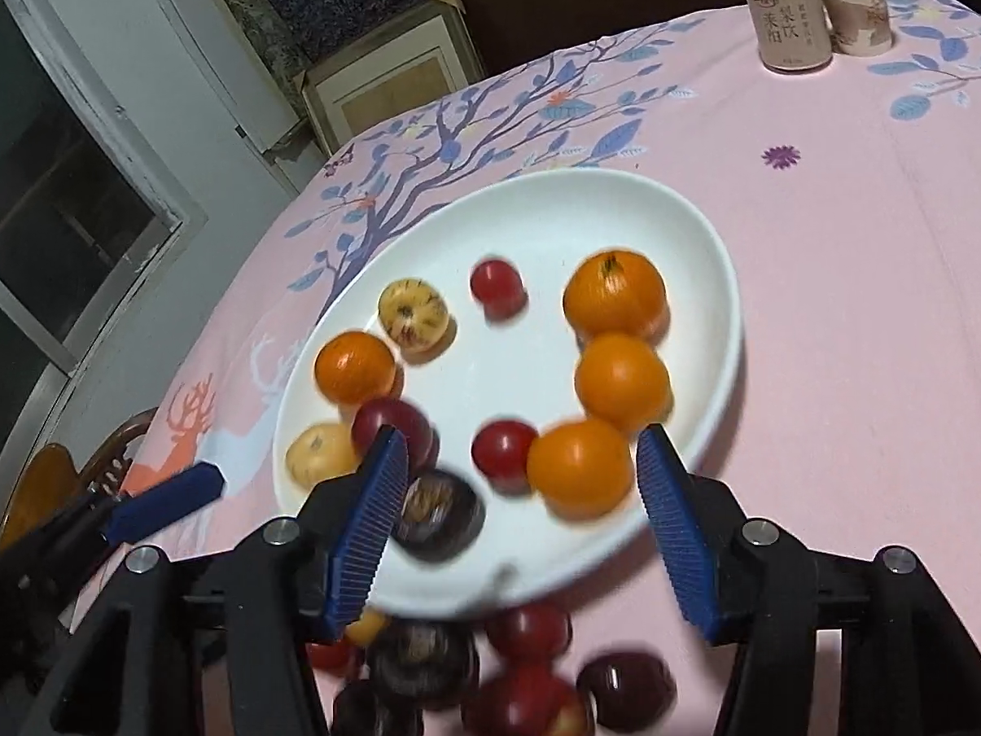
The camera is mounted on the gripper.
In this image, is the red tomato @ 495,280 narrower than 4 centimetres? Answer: Yes.
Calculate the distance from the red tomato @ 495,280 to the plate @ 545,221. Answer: 6.0 centimetres or so.
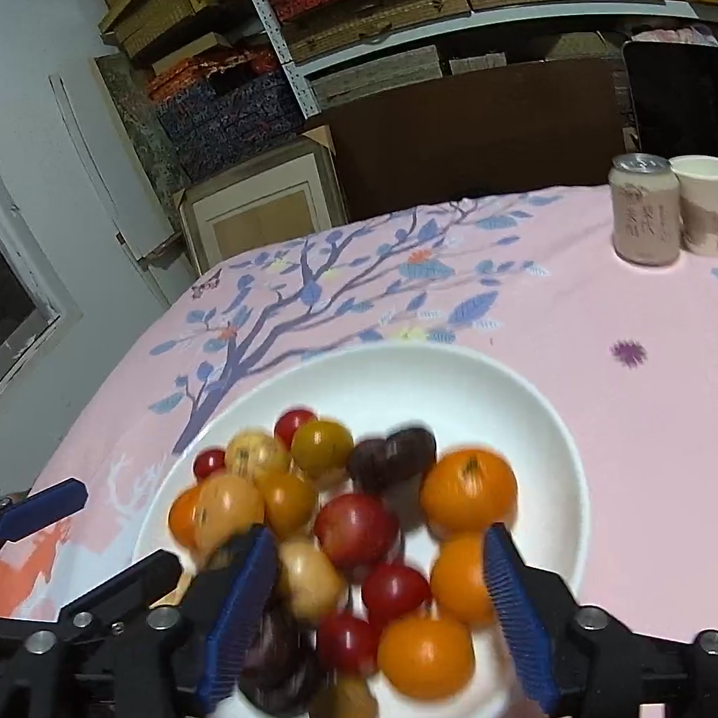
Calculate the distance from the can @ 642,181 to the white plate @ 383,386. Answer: 27.3 centimetres or so.
